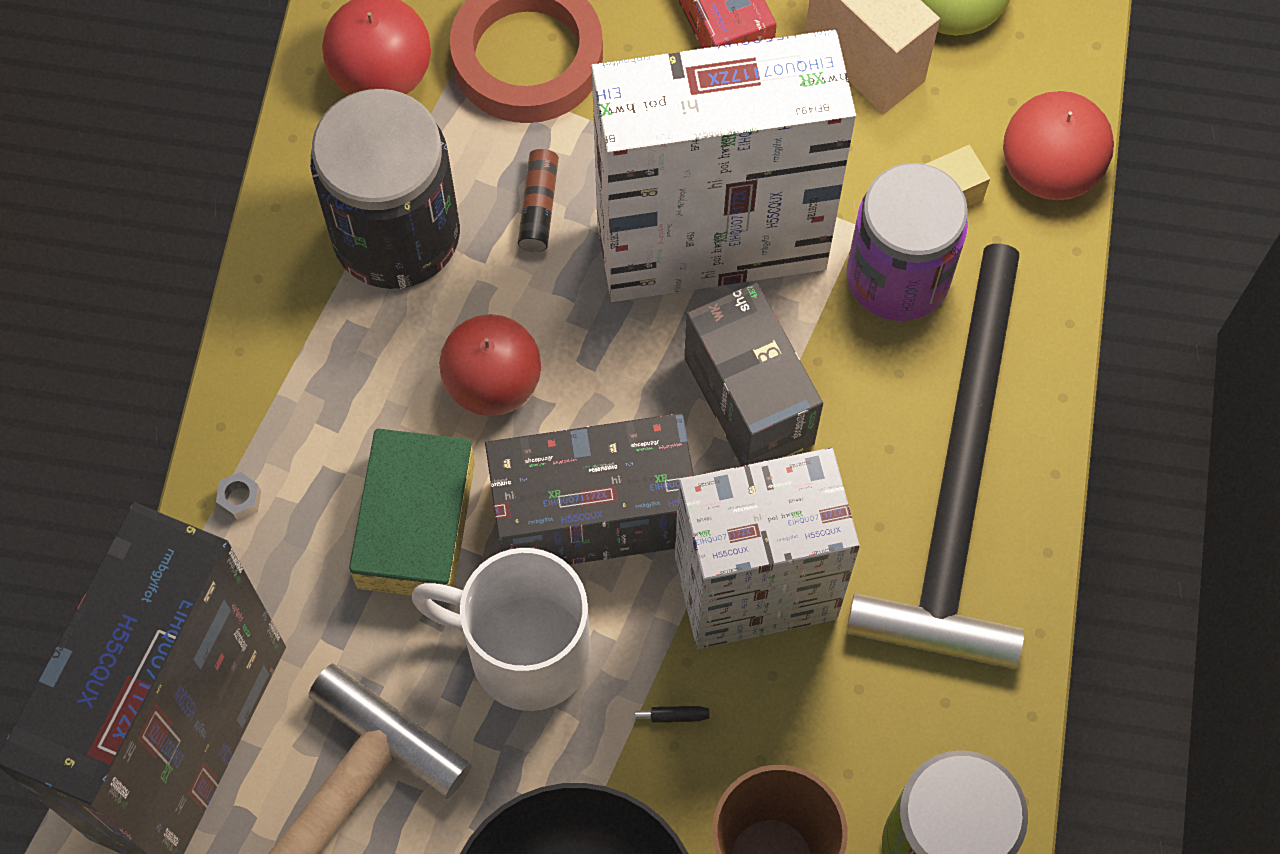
How far away does the hammer at [367, 759] sit from the point where this was shot? Report lengths in m. Number only.
1.35

Which has more distance from the camera: the box at [147, 689] or the mug at [519, 626]?
mug

Give the depth of the point at [854, 26] relative to the camera. Report lengths in m. Number only.
1.49

What is the depth value of the point at [516, 406]? Report lengths in m. Number only.
1.43

Which has more distance from the camera: the point at [1146, 357] or the point at [663, 169]?
point at [1146, 357]

